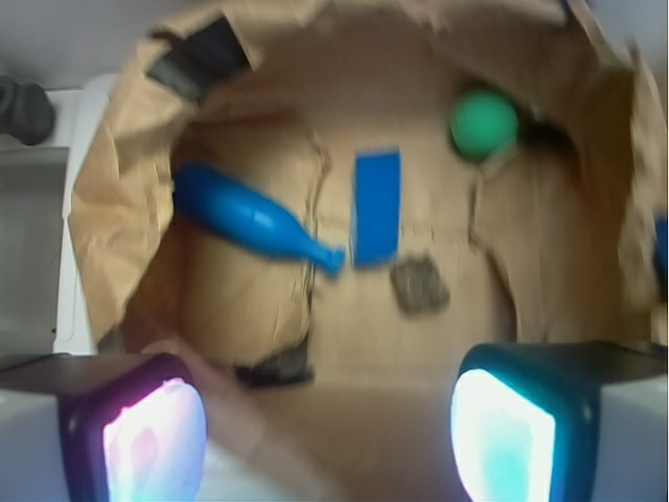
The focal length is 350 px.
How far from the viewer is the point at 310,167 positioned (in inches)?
8.98

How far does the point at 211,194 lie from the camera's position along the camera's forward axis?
202mm

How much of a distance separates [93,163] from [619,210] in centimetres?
23.5

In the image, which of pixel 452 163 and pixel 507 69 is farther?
pixel 452 163

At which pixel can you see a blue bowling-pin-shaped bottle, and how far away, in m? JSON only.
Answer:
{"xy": [251, 221], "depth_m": 0.201}

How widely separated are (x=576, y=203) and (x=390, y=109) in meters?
0.14

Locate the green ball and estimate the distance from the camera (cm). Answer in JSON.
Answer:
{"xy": [484, 123], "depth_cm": 20.5}

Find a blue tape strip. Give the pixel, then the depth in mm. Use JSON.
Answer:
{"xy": [376, 205], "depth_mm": 208}

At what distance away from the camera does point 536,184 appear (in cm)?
22.9

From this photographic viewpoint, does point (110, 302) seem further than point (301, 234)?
No

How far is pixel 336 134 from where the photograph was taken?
0.23 meters

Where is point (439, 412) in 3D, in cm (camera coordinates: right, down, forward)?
(7.7, 9.9, 21.5)

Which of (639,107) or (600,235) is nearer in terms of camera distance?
(639,107)

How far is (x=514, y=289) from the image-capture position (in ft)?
0.73

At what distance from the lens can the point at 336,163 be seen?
0.23 metres

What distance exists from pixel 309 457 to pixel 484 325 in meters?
0.14

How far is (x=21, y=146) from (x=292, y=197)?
224 mm

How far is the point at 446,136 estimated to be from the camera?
0.772ft

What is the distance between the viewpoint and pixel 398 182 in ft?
0.69

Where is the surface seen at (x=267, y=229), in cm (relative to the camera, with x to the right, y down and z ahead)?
(-3.0, -1.5, 20.1)
